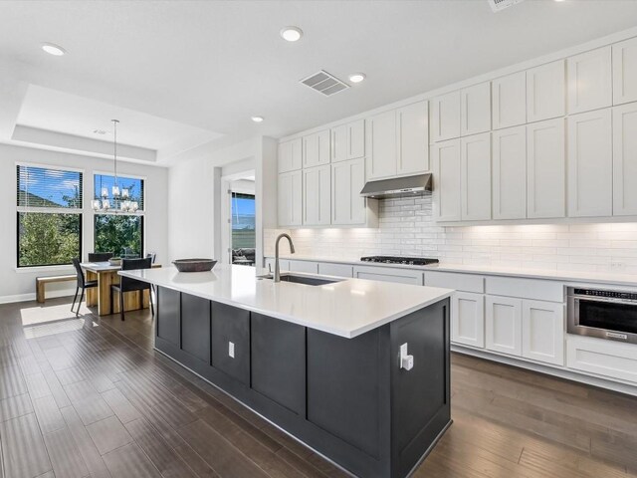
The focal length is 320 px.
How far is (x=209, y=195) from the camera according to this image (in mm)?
6859

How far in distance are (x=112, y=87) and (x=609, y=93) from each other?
4763 mm

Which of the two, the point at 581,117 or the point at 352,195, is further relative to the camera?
the point at 352,195

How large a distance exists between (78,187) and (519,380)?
828 cm

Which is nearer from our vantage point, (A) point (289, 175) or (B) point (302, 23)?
(B) point (302, 23)

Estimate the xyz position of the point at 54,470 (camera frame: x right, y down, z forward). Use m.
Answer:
(-1.47, 1.28, 1.80)

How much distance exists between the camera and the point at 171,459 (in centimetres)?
188

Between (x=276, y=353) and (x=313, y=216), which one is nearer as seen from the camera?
(x=276, y=353)

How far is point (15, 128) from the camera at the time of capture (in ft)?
18.5

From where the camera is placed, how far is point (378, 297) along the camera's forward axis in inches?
79.9

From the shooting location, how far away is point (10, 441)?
80.4 inches

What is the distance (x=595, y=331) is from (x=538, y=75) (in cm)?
232

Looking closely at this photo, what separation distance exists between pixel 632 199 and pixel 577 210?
354 mm

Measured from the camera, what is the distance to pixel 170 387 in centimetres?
274

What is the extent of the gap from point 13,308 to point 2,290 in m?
0.77

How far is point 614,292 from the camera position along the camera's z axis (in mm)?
2561

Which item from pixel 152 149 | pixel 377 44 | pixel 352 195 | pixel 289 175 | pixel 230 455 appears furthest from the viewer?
pixel 152 149

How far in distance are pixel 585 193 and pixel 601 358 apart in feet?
4.52

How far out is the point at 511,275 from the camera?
2.99m

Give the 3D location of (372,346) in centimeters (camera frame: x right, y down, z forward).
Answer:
(28, 55, 167)

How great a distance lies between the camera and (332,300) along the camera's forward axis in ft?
6.38

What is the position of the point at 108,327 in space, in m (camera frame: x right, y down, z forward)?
(-2.91, 1.22, 4.50)

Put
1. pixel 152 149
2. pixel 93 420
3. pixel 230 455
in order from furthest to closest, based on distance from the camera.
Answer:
pixel 152 149 > pixel 93 420 > pixel 230 455
